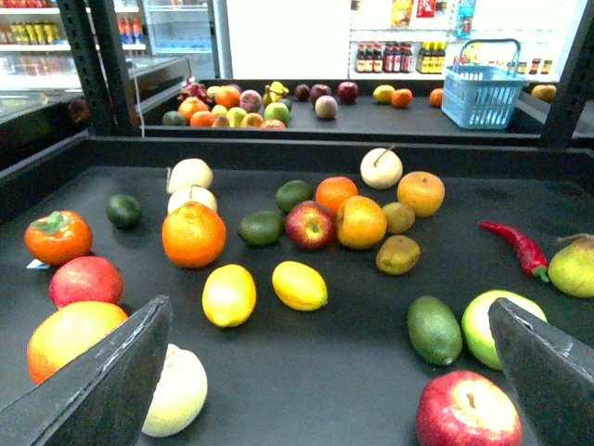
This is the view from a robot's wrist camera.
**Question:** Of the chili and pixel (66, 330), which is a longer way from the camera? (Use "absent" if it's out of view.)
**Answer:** The chili.

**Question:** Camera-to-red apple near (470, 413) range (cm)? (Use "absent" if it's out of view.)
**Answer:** Approx. 29.7 cm.

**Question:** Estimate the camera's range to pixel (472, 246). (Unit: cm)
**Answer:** Approx. 64.7 cm.

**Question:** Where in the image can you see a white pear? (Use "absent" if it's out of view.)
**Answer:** (175, 391)

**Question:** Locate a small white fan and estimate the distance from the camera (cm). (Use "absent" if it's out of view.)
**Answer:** absent

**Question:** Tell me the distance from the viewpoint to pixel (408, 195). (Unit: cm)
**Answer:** Approx. 72.3 cm.

